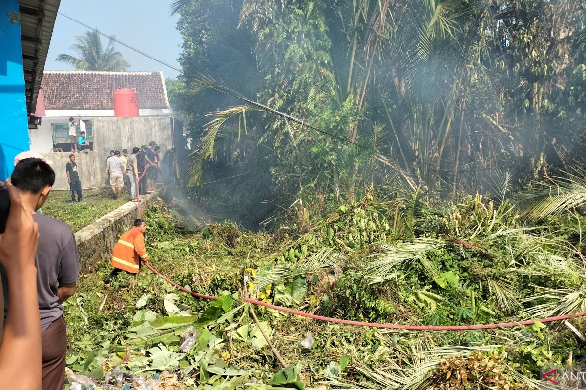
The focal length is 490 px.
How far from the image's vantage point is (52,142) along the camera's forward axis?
2447cm

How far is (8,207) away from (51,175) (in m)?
1.25

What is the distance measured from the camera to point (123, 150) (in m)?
14.9

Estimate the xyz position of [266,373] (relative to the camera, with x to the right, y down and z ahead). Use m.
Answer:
(-0.23, 1.61, 4.38)

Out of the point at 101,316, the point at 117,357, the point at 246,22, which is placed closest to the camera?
the point at 117,357

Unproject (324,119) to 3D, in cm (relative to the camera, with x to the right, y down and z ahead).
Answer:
(62, -145, 941)

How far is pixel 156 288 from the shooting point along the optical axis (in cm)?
665

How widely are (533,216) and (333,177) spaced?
391cm

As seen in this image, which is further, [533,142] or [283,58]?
[283,58]

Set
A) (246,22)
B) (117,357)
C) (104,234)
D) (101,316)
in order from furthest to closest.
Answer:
(246,22) > (104,234) > (101,316) > (117,357)

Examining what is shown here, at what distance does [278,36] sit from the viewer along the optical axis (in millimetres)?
10758

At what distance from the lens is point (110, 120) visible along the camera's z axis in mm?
17797

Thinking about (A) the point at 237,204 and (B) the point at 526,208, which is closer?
(B) the point at 526,208

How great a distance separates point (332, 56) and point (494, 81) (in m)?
3.50

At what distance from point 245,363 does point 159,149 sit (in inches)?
563

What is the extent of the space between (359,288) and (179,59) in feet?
73.1

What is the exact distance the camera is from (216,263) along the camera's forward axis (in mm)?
7973

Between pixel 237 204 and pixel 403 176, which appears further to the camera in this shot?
pixel 237 204

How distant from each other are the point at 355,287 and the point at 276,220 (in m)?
5.57

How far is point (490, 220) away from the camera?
6.34 m

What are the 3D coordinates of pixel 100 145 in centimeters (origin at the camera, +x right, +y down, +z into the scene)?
(-701, -182, 1777)

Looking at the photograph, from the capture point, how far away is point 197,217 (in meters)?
12.0

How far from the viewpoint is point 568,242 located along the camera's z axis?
5.79m
